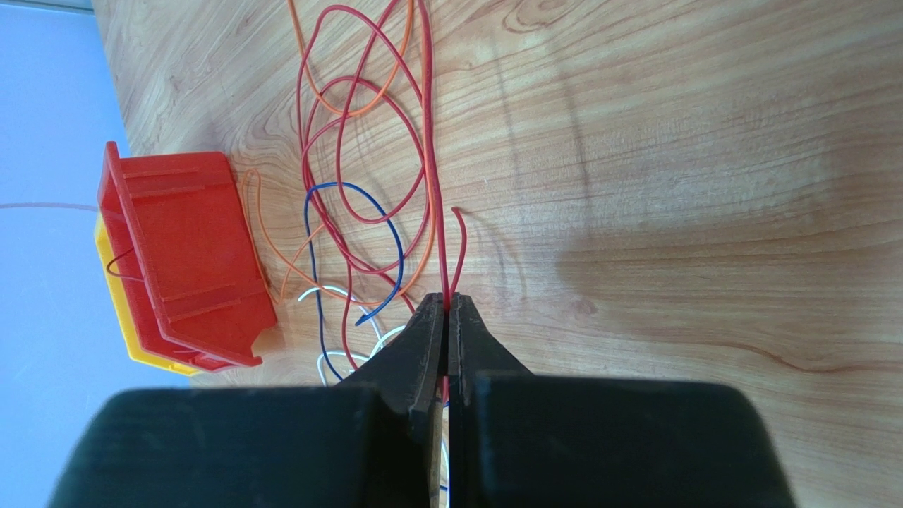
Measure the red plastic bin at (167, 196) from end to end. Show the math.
Actual size ~ 18.3 cm
Opposite edges: (156, 156), (219, 369)
Size in pixels = sqrt((219 - 156)**2 + (369 - 156)**2) = 222 px
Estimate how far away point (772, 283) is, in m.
0.111
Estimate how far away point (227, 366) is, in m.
0.375
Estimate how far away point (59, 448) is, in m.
0.629
